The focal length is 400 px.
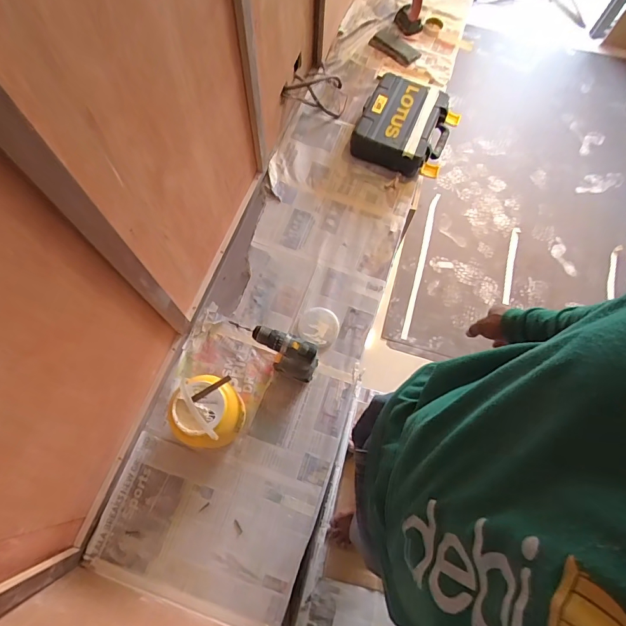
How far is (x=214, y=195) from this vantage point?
3.442ft

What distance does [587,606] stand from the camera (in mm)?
173

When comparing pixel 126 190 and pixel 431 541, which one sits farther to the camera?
pixel 126 190

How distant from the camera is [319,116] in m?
1.407

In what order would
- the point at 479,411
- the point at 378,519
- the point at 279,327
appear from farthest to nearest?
the point at 279,327, the point at 378,519, the point at 479,411

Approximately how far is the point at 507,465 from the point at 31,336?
2.066ft

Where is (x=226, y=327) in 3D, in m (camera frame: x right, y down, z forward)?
(-0.254, 0.042, 1.161)

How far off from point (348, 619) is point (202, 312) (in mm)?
993

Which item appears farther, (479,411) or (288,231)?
(288,231)

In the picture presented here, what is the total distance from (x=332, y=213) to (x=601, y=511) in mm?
1187

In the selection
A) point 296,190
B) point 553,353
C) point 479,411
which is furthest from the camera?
point 296,190

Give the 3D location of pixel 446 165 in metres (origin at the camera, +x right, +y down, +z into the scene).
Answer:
(0.732, -0.812, 2.176)

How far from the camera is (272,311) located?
1.181m

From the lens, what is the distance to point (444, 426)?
379mm

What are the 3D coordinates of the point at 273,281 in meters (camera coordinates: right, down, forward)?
(-0.120, -0.097, 1.220)

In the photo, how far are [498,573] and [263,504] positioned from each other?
2.833 ft

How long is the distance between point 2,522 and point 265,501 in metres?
0.541

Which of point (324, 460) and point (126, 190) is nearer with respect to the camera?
point (126, 190)

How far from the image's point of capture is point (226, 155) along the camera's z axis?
105.5 centimetres

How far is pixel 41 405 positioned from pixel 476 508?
67.7 centimetres

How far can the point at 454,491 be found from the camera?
1.045 ft

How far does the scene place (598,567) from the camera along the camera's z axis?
0.178 metres

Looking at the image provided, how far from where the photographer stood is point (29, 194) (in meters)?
0.512
